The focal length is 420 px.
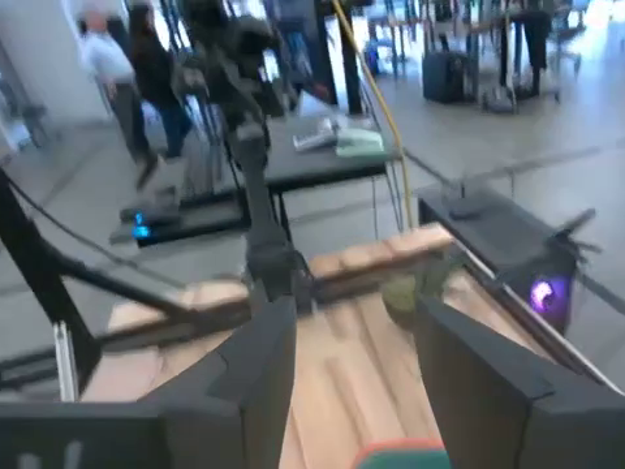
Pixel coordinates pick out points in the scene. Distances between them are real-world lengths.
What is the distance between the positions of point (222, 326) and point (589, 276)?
76.00 inches

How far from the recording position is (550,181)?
2928 mm

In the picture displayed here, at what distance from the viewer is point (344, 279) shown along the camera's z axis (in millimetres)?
854

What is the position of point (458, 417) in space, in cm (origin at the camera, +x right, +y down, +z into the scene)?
(2.8, 3.5, 8.0)

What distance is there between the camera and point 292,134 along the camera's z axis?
1.316 meters

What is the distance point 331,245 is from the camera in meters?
2.651

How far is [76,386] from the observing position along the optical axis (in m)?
0.696

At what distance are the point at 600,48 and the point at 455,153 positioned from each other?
3.312 metres

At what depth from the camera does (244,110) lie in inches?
20.96

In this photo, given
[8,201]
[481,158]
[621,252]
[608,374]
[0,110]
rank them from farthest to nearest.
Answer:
[0,110] > [481,158] > [621,252] > [608,374] > [8,201]

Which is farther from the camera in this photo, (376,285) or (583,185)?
(583,185)

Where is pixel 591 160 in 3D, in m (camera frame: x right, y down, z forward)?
(2.096, -0.552, 3.094)

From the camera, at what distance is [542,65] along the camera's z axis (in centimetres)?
437.9

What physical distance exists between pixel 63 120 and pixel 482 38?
4971mm

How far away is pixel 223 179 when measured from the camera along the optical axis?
4.088ft

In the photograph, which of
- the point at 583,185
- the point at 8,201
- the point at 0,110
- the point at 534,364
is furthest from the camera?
the point at 0,110

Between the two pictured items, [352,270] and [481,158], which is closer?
[352,270]

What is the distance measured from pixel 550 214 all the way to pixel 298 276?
2.314 metres

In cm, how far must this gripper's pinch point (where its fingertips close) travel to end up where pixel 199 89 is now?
49.8

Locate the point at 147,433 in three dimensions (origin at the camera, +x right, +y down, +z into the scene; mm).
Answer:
(-13, 16, 34)

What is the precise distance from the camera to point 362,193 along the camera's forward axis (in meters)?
3.253

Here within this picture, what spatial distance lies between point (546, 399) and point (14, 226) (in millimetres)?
735

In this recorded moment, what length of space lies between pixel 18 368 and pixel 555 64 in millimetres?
5935

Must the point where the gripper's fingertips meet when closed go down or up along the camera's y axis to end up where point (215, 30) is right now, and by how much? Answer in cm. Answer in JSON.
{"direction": "up", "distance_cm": 29.0}

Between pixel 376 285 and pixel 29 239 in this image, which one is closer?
pixel 29 239

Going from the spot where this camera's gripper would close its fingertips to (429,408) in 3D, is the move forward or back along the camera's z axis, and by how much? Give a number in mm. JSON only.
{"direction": "forward", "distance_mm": 468}

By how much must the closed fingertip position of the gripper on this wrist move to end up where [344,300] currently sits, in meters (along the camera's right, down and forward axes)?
(0.050, 0.109, 0.709)
